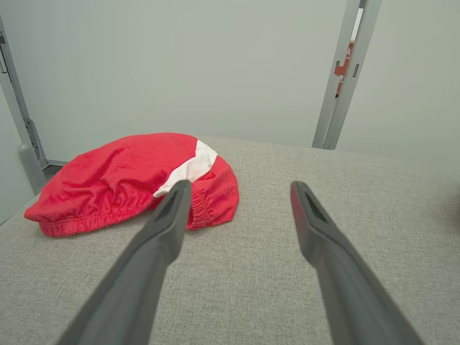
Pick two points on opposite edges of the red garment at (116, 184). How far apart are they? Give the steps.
Actual size ≈ 21.8 cm
Endpoints: (43, 188), (235, 178)
Apparent size = √((235 - 43)² + (188 - 178)²) = 192 px
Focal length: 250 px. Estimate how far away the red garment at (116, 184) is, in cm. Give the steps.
Distance from the camera = focal length · actual size / apparent size = 250 · 21.8 / 192 = 28.4 cm
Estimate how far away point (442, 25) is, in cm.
58.9
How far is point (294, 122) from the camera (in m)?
0.752
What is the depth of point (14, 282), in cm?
20.6
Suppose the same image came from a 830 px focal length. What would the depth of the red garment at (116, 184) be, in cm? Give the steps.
Distance from the camera = focal length · actual size / apparent size = 830 · 21.8 / 192 = 94.2 cm
